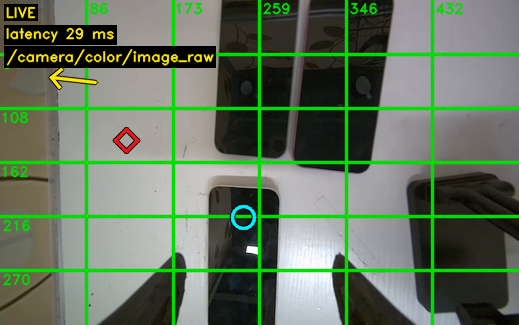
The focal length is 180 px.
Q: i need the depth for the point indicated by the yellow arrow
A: Approx. 0.195 metres
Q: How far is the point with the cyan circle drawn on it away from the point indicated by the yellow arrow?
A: Approx. 0.251 metres
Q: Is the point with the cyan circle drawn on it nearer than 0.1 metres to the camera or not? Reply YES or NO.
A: NO
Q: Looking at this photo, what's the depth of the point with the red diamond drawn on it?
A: Approx. 0.192 metres
